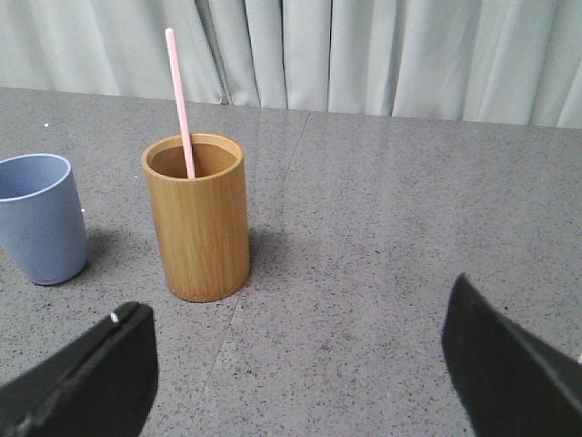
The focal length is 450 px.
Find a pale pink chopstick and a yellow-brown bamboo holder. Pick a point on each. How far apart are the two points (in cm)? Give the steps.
Pale pink chopstick: pixel (179, 99), depth ~ 37.1 cm
Yellow-brown bamboo holder: pixel (198, 218), depth ~ 35.1 cm
Difference in the image plane ~ 10.0 cm
Depth difference = 37.1 - 35.1 = 2.0 cm
Straight-line distance = sqrt(difference in the image plane**2 + depth difference**2) = sqrt(10.0**2 + 2.0**2) = 10.2 cm
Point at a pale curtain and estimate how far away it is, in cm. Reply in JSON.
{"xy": [364, 55], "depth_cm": 72.1}
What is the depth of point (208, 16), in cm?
71.6
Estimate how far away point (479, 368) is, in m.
0.097
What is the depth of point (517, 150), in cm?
65.1
